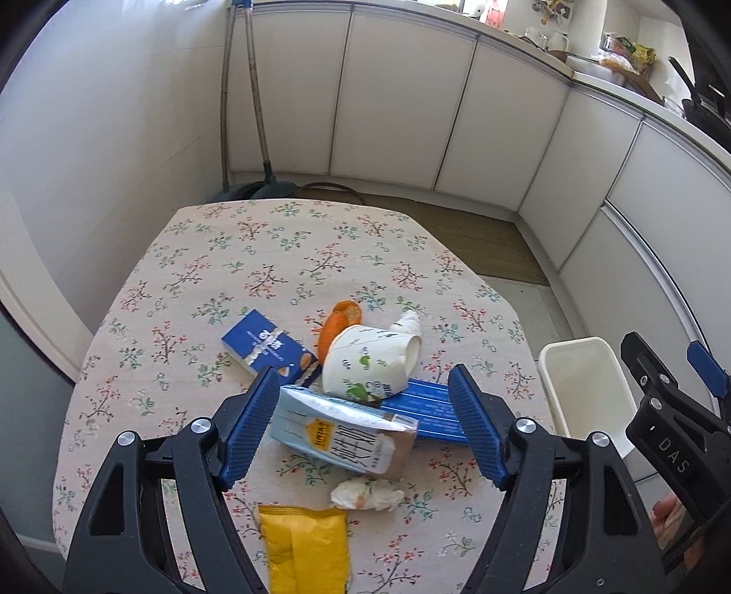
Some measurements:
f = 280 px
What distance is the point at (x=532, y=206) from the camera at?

0.94 meters

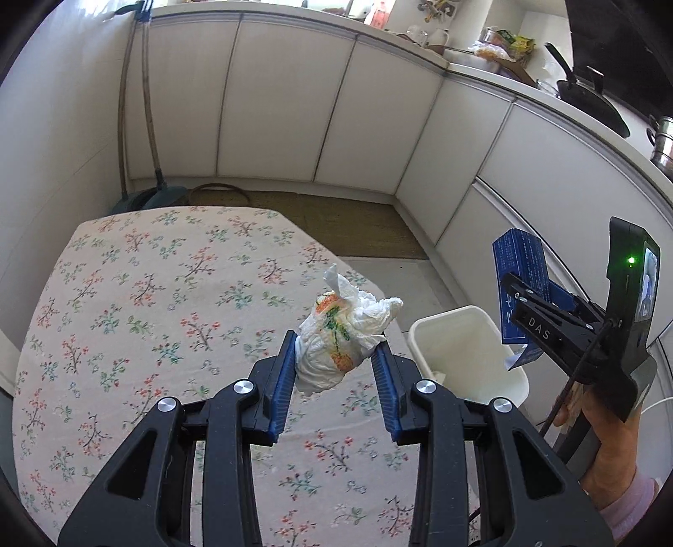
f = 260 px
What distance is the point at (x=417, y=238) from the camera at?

1.09 meters

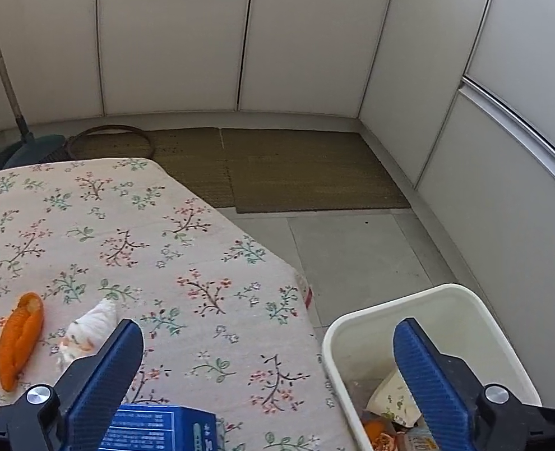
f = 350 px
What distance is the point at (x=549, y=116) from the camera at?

0.43 meters

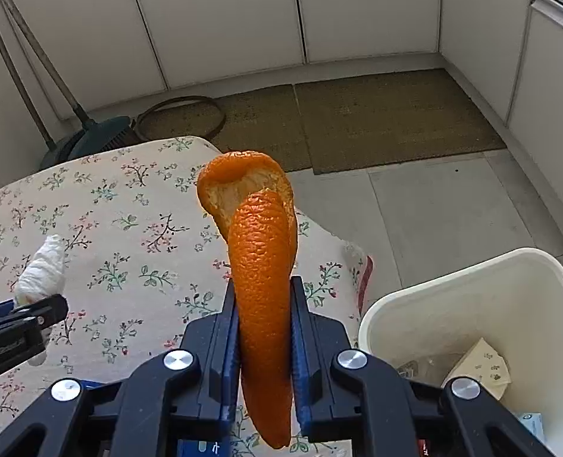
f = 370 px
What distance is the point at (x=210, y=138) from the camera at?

0.91 meters

